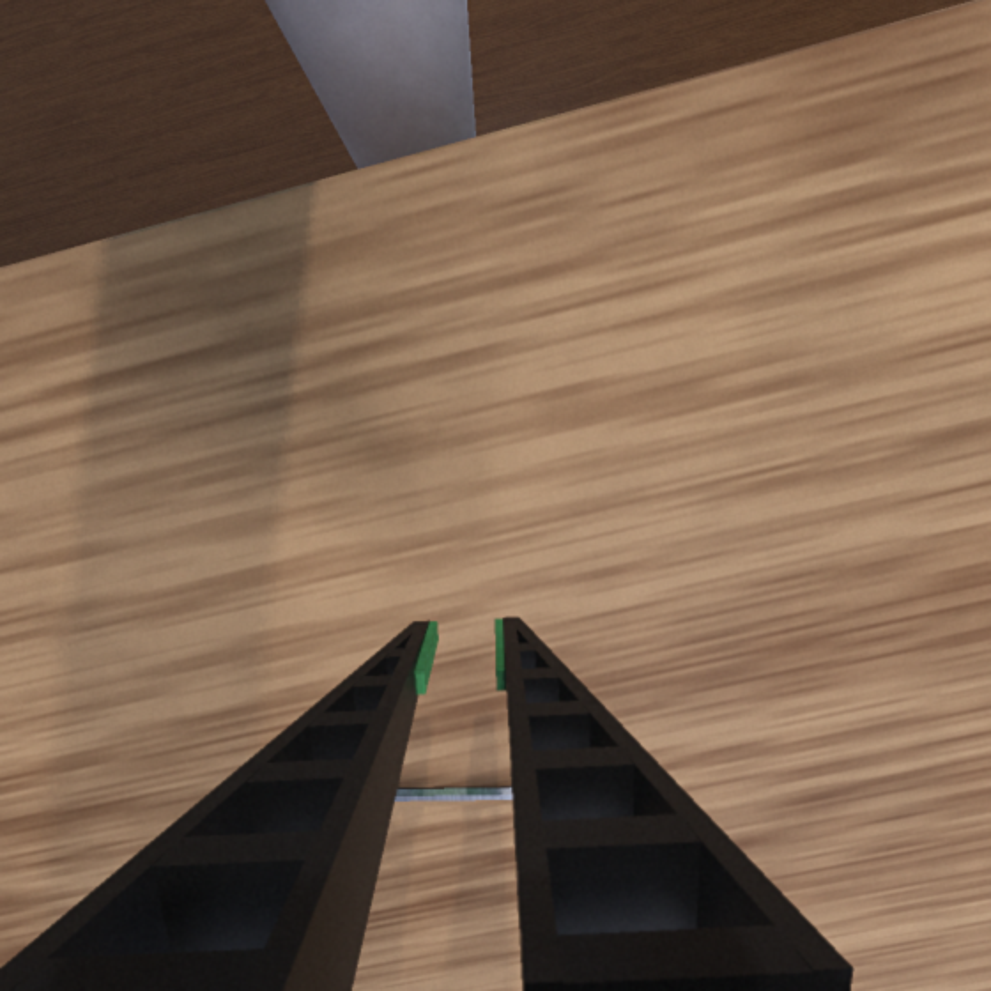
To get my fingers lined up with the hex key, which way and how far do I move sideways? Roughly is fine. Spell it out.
Left: eight millimetres.
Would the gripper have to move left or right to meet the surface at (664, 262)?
Right.
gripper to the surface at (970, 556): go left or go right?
Right.
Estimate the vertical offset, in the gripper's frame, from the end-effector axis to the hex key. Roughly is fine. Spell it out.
Down: ninety-one millimetres.
